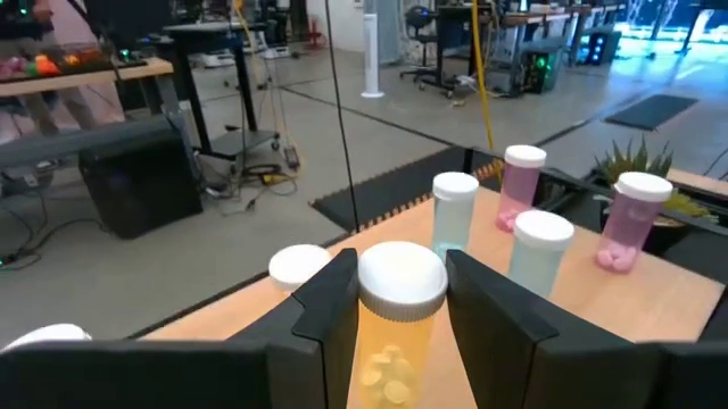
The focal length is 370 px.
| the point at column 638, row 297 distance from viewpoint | 0.22m |
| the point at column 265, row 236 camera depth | 2.00m |
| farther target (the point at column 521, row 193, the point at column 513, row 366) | the point at column 521, row 193 |
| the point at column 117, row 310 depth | 1.56m |
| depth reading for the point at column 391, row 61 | 5.44m |
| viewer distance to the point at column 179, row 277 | 1.73m |
